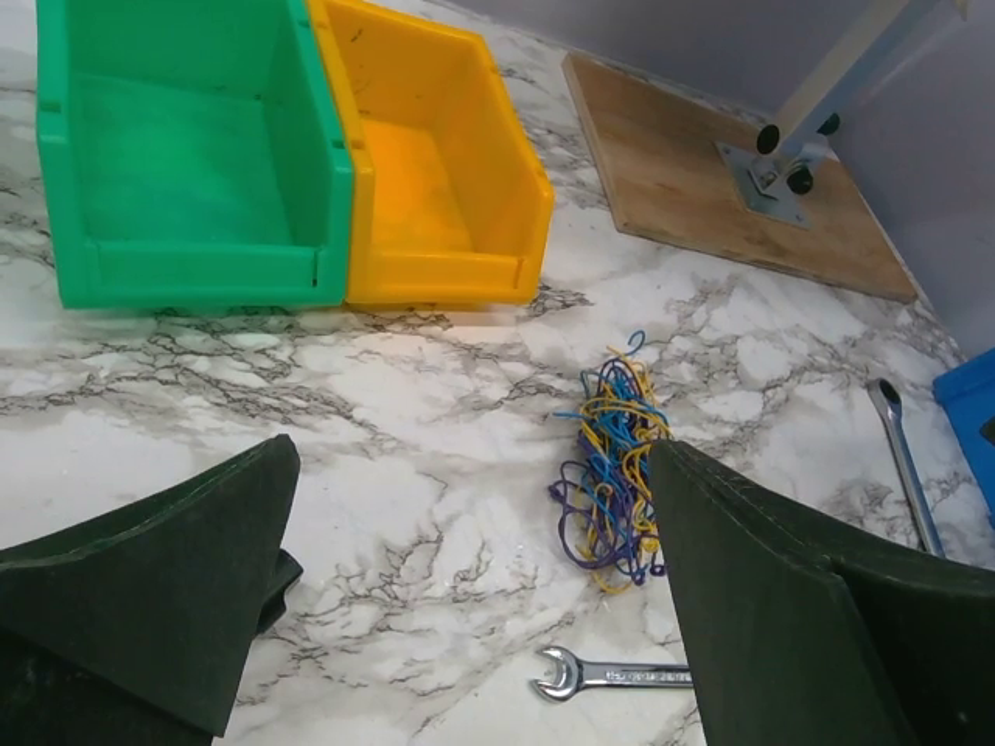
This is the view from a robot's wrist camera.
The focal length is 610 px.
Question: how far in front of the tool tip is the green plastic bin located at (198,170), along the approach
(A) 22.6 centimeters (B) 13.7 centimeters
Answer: A

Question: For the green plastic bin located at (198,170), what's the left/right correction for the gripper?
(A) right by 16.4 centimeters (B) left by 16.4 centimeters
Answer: B

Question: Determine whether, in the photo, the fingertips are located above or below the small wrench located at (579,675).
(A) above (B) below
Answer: A

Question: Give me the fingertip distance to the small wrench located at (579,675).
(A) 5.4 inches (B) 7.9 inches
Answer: B

